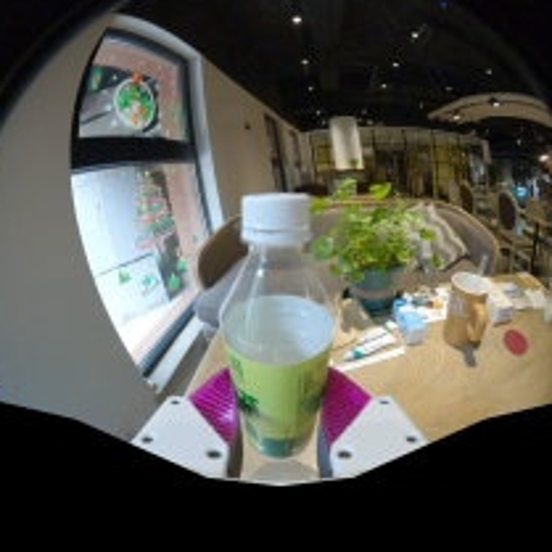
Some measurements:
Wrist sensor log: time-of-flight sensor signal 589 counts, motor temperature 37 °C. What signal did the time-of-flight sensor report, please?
The time-of-flight sensor reported a signal of 589 counts.

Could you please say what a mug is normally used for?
A mug is normally used for drinking beverages such as coffee or tea.

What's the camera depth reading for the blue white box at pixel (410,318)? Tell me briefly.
40.3 centimetres or so.

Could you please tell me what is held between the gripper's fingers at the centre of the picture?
It is a clear plastic bottle with a white cap and a green label.

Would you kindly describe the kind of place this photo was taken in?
It looks like an indoor seating area, such as a café or restaurant, with chairs and a dark ceiling dotted with lights.

